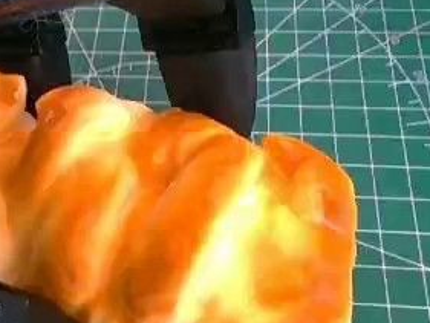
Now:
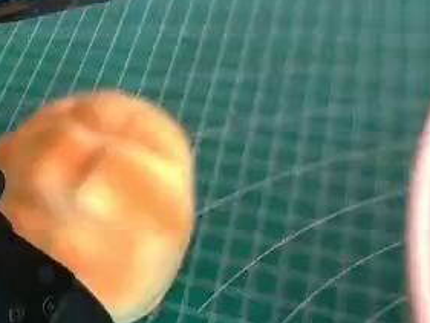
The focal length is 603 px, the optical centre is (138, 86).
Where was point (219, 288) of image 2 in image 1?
out of view
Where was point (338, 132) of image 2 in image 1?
out of view
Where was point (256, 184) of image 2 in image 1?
out of view
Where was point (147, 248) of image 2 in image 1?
out of view
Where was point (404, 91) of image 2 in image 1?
out of view
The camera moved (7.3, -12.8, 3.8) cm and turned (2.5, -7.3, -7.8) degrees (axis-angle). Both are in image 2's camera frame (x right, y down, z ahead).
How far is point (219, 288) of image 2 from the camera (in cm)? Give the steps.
In image 1: out of view, so can't triangulate
Estimated depth ≈ 19.8 cm
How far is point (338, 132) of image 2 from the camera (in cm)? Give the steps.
In image 1: out of view, so can't triangulate
Estimated depth ≈ 22.7 cm
